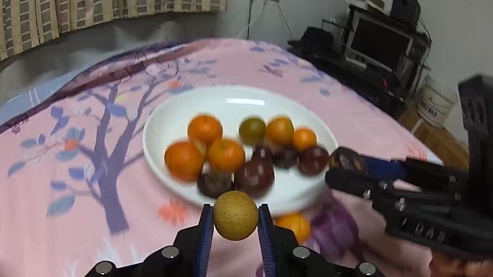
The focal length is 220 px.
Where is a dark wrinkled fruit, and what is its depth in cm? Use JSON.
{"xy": [212, 184], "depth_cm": 21.1}
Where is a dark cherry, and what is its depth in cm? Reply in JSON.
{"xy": [254, 177], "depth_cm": 21.0}
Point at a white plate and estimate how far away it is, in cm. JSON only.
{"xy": [294, 192], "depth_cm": 24.6}
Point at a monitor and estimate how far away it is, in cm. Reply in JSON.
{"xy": [381, 46], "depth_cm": 107.6}
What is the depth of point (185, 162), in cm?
21.2
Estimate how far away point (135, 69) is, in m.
0.466
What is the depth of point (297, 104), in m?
0.351
